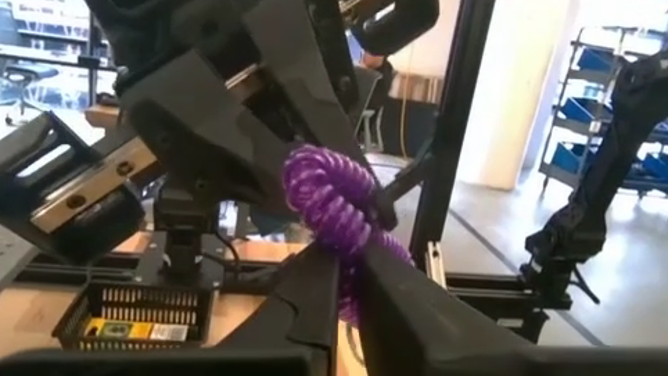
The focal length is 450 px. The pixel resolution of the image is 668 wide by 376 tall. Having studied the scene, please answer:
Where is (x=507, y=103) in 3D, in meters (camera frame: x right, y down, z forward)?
(1.551, -0.759, 4.089)

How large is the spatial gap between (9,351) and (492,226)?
134.59 inches

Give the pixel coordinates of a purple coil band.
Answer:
(333,203)

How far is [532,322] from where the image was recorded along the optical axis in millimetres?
766

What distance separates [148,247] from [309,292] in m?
0.670

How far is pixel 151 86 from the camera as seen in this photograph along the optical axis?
13.2 cm

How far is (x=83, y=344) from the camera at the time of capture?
0.468 m

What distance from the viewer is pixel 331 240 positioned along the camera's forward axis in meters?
0.097

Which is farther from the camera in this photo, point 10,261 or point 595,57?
point 595,57

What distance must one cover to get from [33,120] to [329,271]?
11.9cm

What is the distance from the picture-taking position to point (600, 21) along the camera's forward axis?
13.727 ft

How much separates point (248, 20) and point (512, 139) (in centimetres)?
441.1

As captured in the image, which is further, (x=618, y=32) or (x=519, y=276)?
(x=618, y=32)

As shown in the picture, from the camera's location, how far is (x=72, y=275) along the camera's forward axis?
612 mm

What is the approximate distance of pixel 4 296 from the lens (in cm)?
56.1

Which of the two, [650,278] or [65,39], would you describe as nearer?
[650,278]

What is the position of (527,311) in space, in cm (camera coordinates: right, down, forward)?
(31.8, 20.3, 76.2)

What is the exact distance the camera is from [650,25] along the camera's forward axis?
4.257 m
